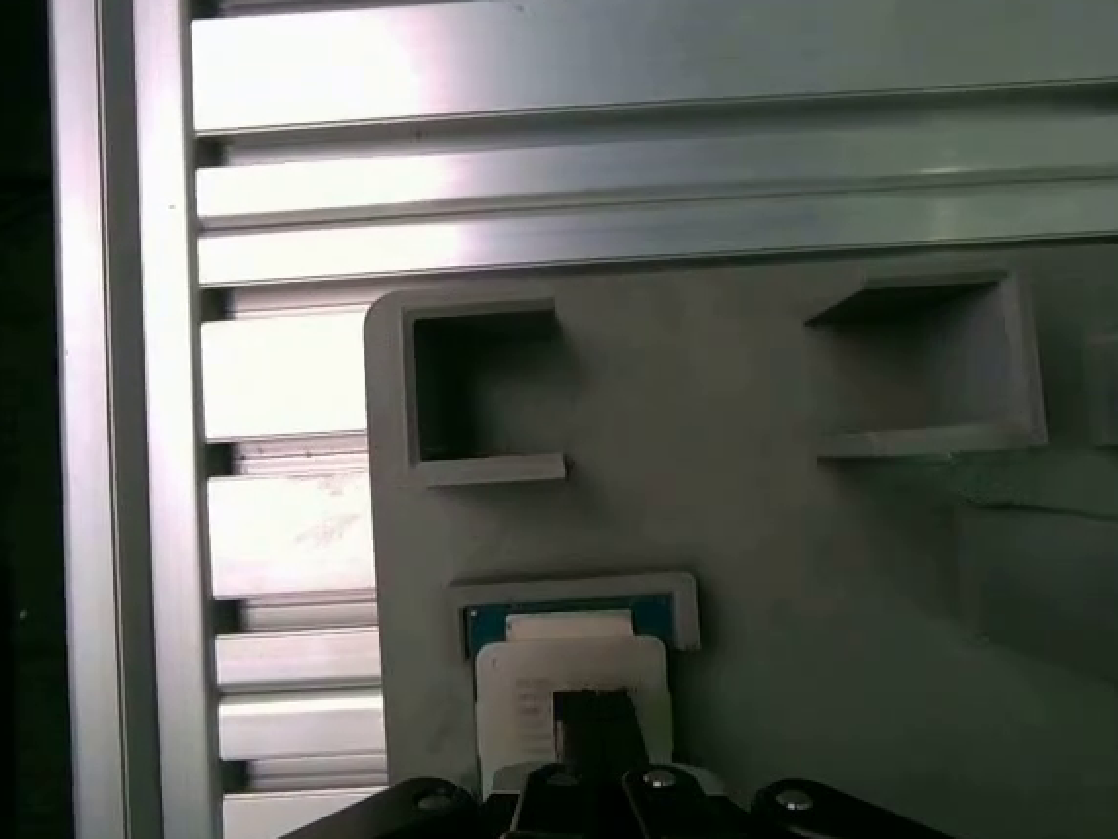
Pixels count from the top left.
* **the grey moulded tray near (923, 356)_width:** 3.6cm
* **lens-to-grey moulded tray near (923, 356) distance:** 18.4cm
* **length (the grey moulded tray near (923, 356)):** 5.0cm
